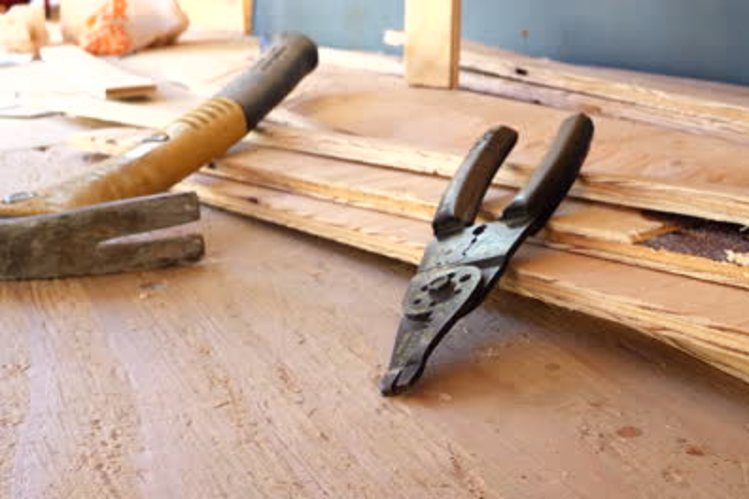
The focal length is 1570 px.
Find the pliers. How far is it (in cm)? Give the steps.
Position in the image: (477, 244)
Edges: (381, 390), (577, 114)
Apparent span = sqrt((577 - 381)**2 + (390 - 114)**2) = 339 px
True span ~ 17.5 cm
Distance = focal length * true span / apparent span = 1570 * 17.5 / 339 = 81.0 cm
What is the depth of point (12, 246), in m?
0.87
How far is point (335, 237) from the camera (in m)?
0.92
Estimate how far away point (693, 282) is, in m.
0.79
